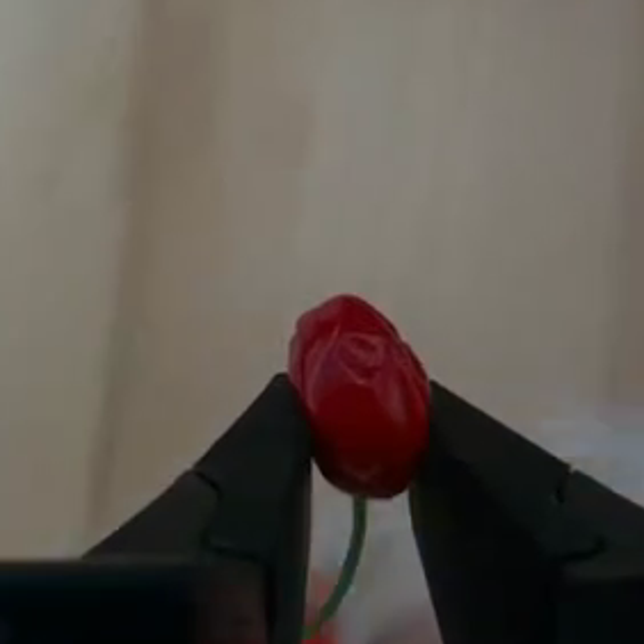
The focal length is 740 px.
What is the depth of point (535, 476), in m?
0.072
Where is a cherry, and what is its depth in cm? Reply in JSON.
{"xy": [357, 373], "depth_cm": 9.0}
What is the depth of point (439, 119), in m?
0.189
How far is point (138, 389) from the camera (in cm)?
18.6
